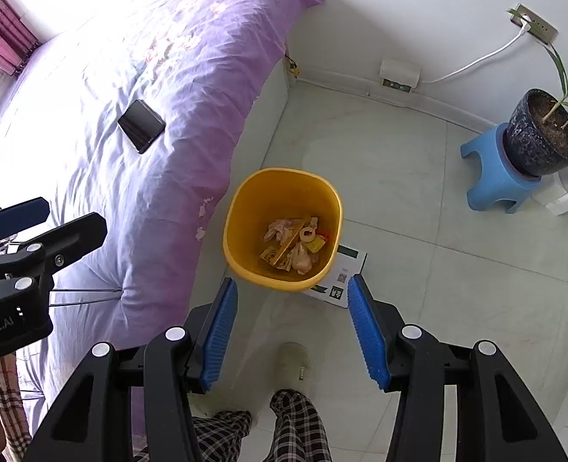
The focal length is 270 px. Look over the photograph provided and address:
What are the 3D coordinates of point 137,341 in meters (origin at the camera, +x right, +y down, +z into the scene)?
(-0.268, 0.205, 0.402)

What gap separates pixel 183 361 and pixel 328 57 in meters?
1.026

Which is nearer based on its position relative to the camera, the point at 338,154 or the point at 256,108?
the point at 256,108

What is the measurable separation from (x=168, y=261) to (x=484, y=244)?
97.9 centimetres

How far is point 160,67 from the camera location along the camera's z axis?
1.607ft

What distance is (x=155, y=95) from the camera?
0.467 meters

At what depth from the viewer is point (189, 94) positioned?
0.442m

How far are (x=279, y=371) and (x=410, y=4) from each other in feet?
3.797

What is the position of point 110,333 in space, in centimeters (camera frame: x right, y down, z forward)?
(-31.7, 19.1, 38.6)

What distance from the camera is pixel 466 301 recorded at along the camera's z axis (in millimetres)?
733

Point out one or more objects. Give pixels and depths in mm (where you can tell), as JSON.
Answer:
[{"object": "yellow bin", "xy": [283, 190], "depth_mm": 587}, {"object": "purple floral quilt", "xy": [144, 125], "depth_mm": 455}, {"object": "potted plant", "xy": [542, 134]}, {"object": "blue stool", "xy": [499, 172], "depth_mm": 611}]

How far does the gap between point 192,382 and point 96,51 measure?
1.082 m

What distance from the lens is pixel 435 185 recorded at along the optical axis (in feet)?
2.738

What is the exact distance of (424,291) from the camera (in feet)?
2.512

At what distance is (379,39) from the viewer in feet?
2.159

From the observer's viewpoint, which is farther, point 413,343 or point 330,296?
point 330,296

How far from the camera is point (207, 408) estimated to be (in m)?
0.731

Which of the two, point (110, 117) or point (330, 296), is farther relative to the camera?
point (330, 296)
